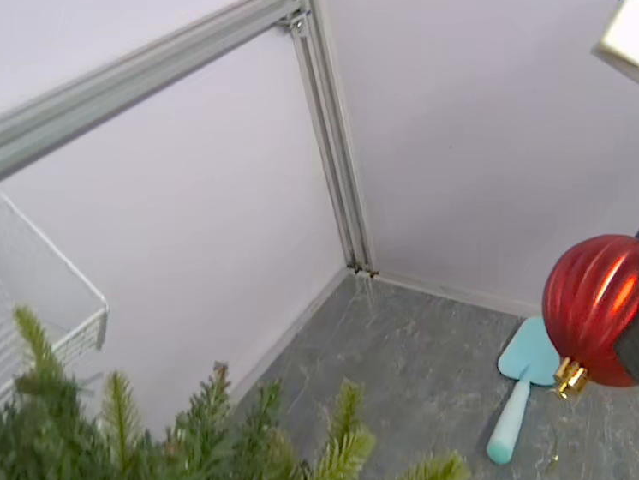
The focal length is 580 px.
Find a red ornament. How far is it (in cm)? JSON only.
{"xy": [613, 271], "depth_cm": 19.8}
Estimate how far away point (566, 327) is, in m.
0.21
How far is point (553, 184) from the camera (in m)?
0.72
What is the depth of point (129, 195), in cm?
59.9
